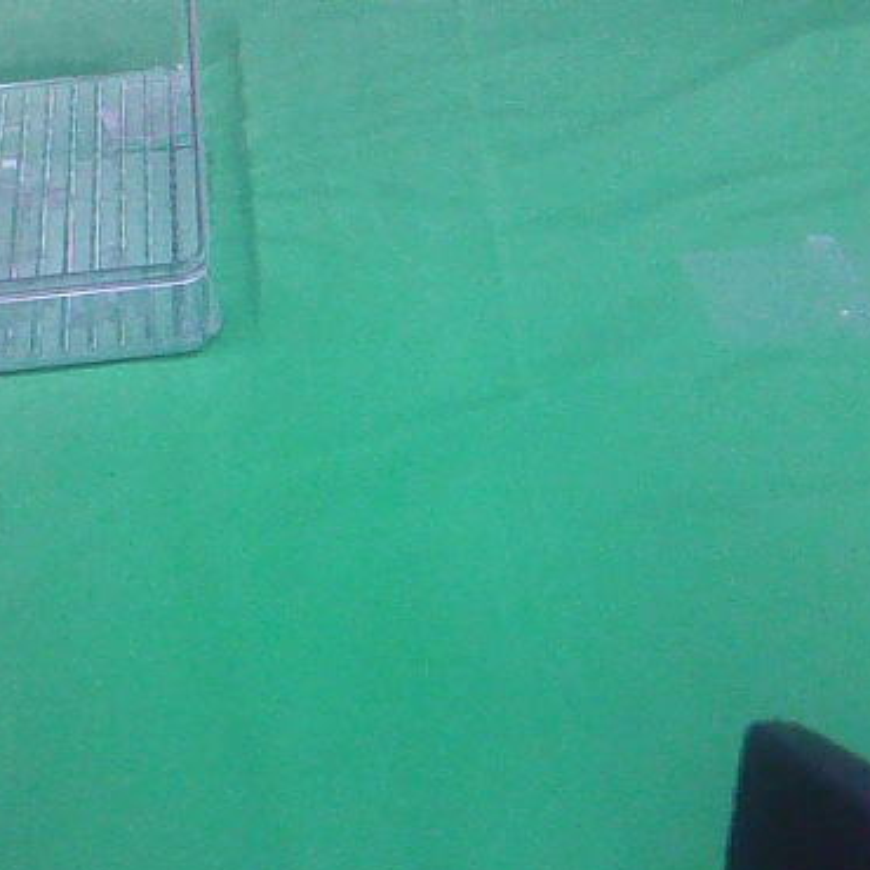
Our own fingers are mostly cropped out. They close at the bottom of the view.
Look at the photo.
Input: How far must the fingertips go to be at the green cloth @ x=292, y=680? [centimeters] A rough figure will do. Return JSON.
Output: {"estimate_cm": 24}
